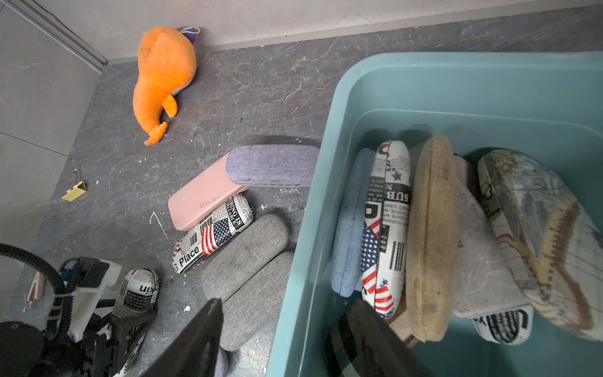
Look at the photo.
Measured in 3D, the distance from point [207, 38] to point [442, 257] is 0.610 m.
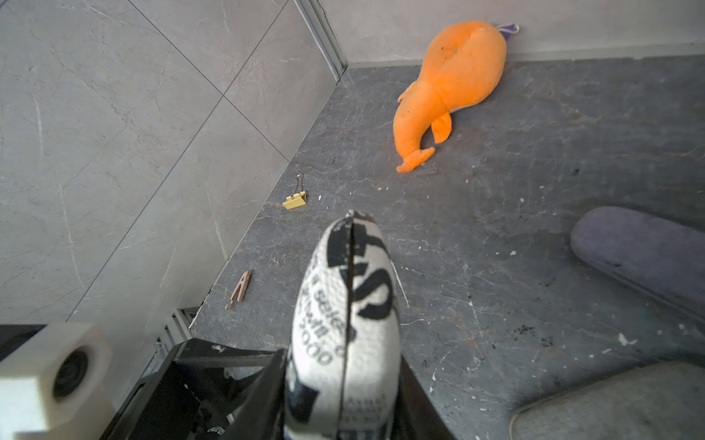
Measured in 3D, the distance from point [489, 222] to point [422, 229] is 0.087 m.
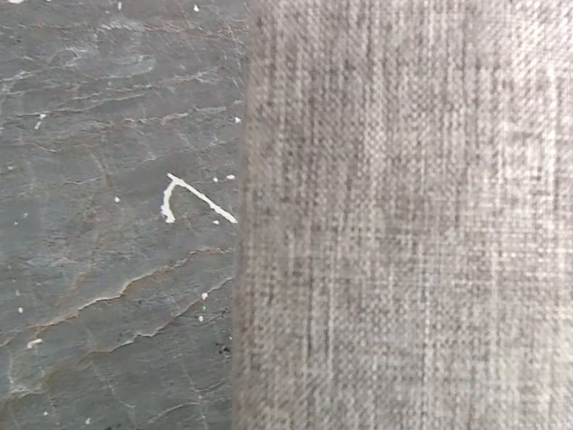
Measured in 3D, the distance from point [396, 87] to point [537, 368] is 0.040 m.
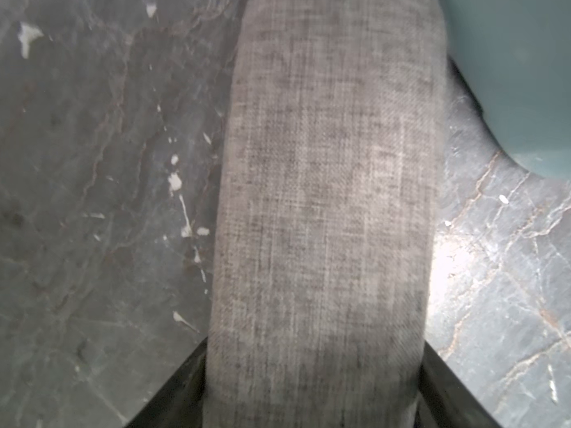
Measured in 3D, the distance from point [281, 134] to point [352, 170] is 0.019 m.
